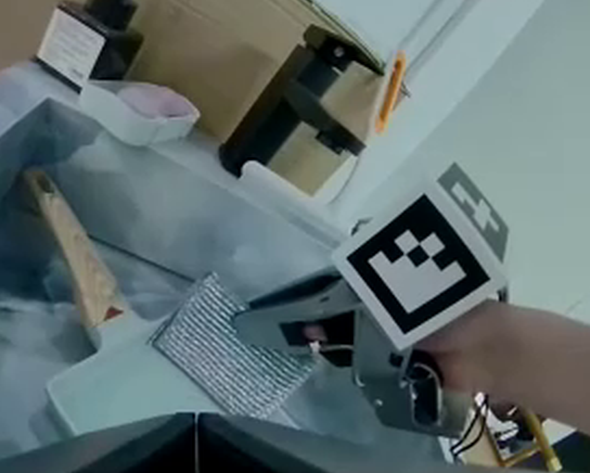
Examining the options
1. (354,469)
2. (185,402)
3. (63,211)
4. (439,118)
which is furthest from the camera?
(439,118)

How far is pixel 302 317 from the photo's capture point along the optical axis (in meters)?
0.221

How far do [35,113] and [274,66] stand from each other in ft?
0.930

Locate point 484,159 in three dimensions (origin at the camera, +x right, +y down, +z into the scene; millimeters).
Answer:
(353, -140, 601)

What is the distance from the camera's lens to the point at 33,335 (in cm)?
19.4

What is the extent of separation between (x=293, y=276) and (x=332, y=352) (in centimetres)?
19.2

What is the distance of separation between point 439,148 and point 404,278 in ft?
1.494

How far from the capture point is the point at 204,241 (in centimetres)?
35.2

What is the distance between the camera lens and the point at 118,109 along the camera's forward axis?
23.4 cm

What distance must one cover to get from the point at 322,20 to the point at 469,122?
0.309 m

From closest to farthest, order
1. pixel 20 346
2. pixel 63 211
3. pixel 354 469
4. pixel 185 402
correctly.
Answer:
pixel 354 469, pixel 20 346, pixel 63 211, pixel 185 402

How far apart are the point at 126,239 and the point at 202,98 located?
20.2cm

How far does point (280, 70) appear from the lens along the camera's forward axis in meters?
0.328

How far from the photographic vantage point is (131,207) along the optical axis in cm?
30.1

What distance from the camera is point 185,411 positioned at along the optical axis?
0.825ft

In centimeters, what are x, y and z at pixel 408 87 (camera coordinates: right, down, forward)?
(16.9, -20.9, 46.5)

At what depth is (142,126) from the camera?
0.812 ft

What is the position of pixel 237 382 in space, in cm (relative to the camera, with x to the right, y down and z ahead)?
(-4.7, 13.3, 27.7)

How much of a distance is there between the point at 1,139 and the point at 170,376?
0.238m

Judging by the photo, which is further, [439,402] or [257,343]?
[257,343]

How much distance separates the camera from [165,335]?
10.96 inches

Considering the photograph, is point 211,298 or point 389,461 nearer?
point 389,461

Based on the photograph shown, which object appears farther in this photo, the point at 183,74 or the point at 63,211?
the point at 183,74
